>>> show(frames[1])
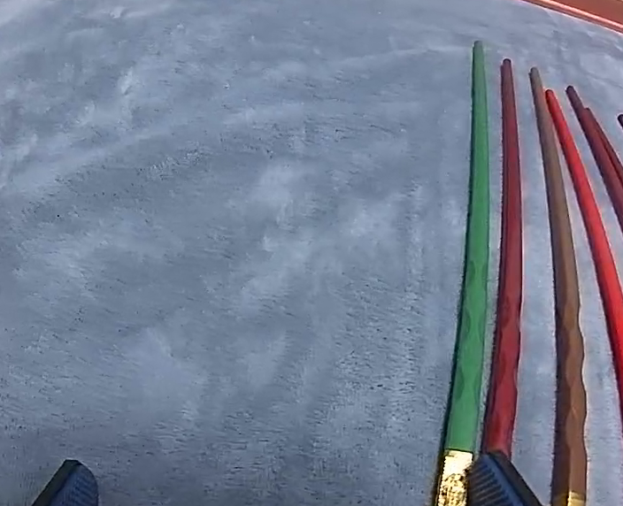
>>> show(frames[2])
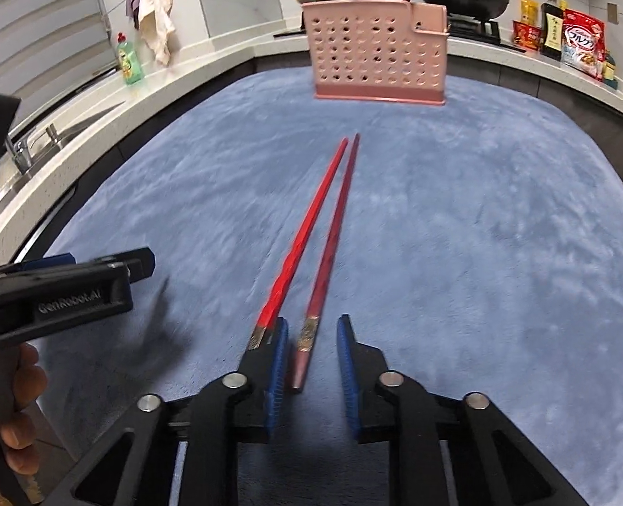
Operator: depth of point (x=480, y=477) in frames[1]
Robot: 11.0 cm.
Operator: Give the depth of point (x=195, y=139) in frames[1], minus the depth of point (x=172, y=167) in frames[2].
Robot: -10.6 cm.
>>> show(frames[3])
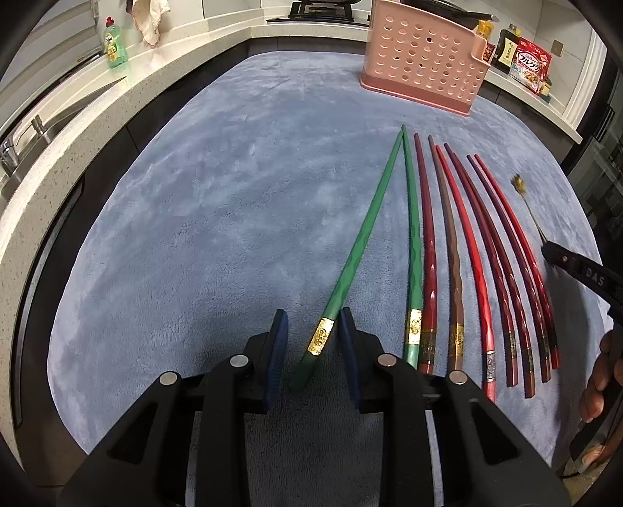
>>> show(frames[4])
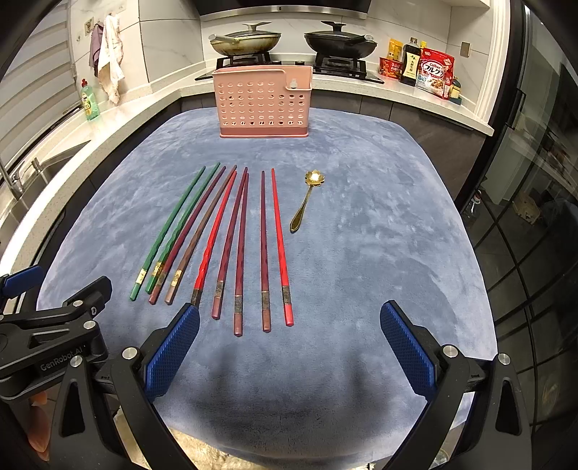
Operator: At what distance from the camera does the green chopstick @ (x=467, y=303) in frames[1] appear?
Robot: 14.8 cm.
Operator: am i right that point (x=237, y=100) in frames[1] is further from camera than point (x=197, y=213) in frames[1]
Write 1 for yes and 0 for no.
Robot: 1
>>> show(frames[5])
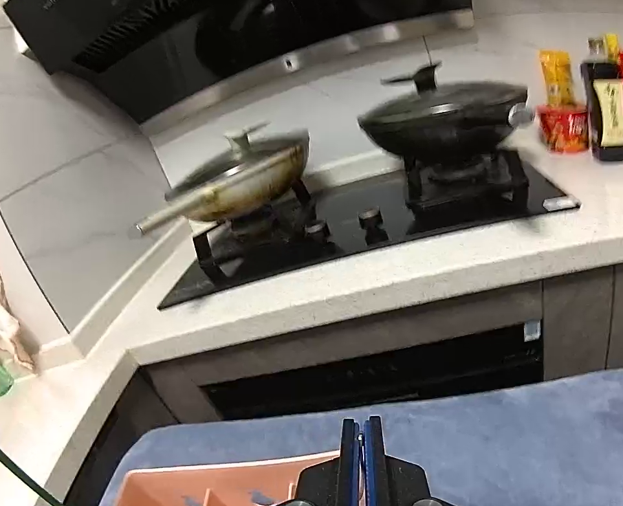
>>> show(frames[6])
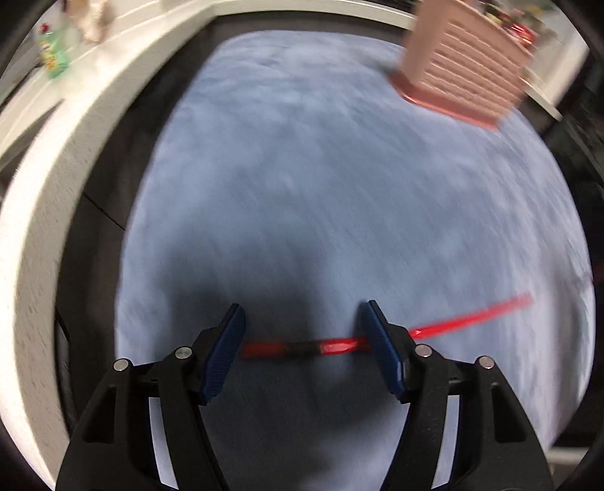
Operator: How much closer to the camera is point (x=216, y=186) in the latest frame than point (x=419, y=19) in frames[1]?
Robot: 11.7 cm.
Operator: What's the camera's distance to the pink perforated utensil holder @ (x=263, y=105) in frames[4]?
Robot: 35.9 cm.
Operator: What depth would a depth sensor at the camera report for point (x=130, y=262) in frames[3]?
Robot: 13.1 cm.
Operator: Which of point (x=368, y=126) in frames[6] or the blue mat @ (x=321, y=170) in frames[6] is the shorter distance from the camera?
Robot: The blue mat @ (x=321, y=170) in frames[6].
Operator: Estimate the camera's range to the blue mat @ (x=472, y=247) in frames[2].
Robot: 16.3 cm.
